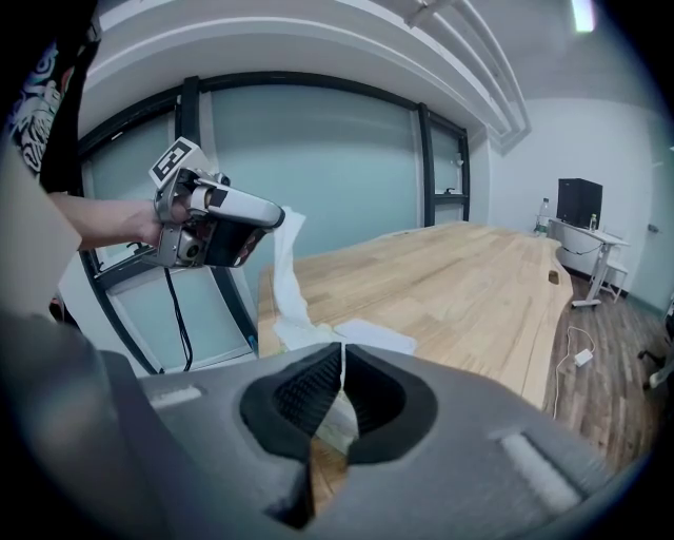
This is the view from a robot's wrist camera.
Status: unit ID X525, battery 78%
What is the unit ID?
The unit ID is X525.

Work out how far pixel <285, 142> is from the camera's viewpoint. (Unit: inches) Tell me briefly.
Looks like 31 inches.

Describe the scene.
A wide view of a room shows a large wooden table beside frosted windows, with dark gripper jaws in the foreground. On the left, a person's hand holds a metal and black gripper device that has a strip of thin white material at its tip. In the background on the right, a small white desk holds a black box and bottles.

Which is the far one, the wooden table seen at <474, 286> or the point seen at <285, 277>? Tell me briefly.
The wooden table, by depth.

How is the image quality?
The image has strong fisheye distortion with dark corners, and the room is lit well enough to see clearly.

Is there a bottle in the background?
Yes, there is a bottle on the small white desk at the right.

